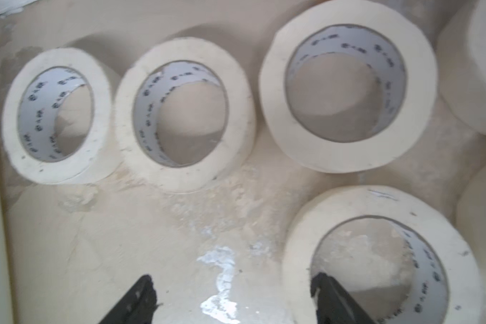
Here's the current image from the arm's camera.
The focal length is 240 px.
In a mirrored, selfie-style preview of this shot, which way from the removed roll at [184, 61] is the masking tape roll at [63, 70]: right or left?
right

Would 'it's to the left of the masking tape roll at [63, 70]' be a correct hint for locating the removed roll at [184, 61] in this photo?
no

